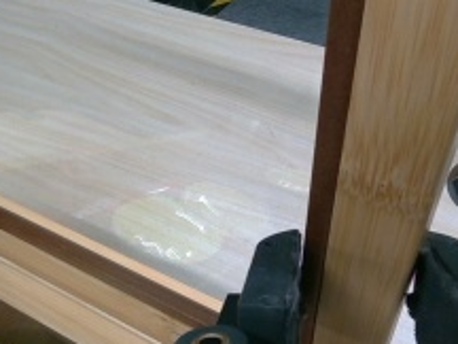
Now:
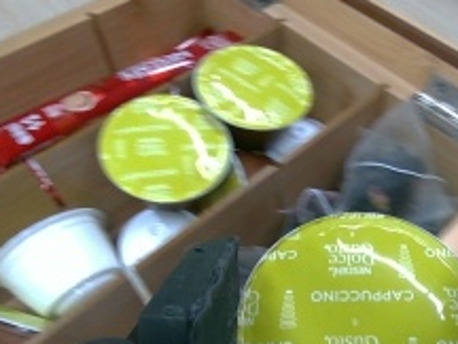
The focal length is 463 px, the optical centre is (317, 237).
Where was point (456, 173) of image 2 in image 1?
out of view
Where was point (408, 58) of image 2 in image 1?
[138, 313]
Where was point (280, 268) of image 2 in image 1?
out of view
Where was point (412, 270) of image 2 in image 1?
out of view
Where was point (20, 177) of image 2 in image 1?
out of view
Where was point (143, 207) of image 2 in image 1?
out of view
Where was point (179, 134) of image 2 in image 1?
out of view
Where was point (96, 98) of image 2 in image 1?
out of view
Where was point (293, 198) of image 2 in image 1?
out of view
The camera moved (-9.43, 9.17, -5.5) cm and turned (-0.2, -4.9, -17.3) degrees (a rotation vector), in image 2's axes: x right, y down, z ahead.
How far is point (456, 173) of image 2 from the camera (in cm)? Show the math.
Match in image 1: out of view, so can't triangulate
Depth ≈ 21.1 cm
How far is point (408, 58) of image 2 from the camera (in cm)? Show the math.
Match in image 1: (138, 313)
Lens distortion: small
Corrected for the turn = (138, 313) rotated by (0.2, 4.9, 17.3) degrees = (168, 260)
Shift in x = 168 - 408 = -240 px
Pixels from centre = 168 - 317 = -149 px
Depth = (focal length × move right - pixels from centre × move ahead) / shift = (463 × (-9.43) - (-149) × (-5.5)) / (-240) = (-4366.09 - 819.5) / (-240) = -5185.59 / (-240) = 21.6 cm
